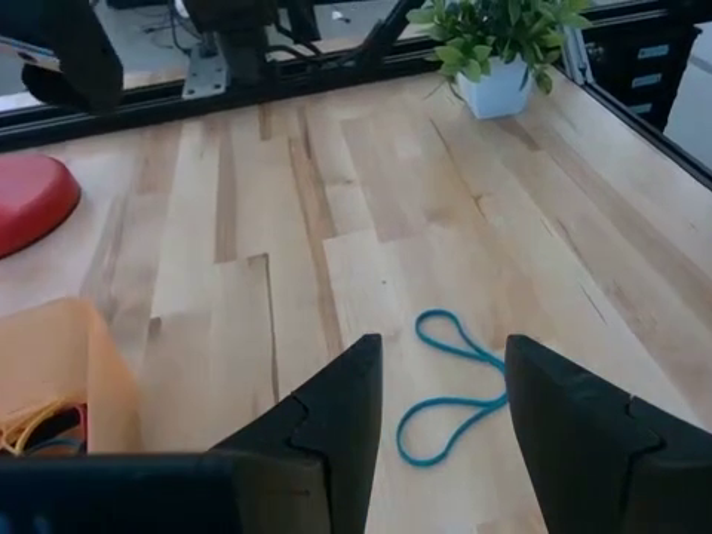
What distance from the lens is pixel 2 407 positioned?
0.978 feet

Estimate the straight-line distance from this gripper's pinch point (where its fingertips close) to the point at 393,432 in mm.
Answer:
167

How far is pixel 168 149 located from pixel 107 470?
0.548m

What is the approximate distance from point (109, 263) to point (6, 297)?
7.5cm

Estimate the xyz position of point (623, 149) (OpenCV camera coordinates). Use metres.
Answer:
(0.247, -0.109, 0.422)

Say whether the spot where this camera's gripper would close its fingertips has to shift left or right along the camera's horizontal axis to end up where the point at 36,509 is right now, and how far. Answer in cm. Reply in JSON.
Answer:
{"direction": "left", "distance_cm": 4.4}

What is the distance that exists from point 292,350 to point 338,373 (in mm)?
232

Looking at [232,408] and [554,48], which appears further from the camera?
[554,48]

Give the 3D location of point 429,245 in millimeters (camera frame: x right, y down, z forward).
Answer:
(57, -16, 364)

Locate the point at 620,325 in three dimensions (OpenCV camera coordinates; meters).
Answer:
(0.165, 0.037, 0.285)

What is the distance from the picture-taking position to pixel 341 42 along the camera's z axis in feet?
2.113

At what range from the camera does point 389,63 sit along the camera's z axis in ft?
1.904

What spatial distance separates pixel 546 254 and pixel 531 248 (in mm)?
12

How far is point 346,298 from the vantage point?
33.7 cm

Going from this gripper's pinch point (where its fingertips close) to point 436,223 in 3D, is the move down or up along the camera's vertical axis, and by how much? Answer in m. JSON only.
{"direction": "up", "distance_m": 0.055}

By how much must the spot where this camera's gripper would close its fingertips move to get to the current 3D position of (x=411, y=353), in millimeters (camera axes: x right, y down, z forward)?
(14, 34, 187)

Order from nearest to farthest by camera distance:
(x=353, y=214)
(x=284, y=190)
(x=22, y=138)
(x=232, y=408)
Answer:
(x=232, y=408) < (x=353, y=214) < (x=284, y=190) < (x=22, y=138)

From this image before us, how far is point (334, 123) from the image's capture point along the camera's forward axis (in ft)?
1.723

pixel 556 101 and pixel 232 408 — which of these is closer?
pixel 232 408

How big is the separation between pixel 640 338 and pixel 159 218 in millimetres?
391

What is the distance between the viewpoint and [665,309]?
0.943 ft

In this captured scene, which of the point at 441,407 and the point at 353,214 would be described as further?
the point at 353,214

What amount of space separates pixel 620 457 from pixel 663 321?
0.901 feet

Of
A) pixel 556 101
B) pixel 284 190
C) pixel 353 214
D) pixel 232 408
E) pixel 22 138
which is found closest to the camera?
pixel 232 408

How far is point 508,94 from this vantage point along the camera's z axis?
0.465 metres

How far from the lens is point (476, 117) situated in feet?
1.618

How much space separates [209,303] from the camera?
13.93 inches
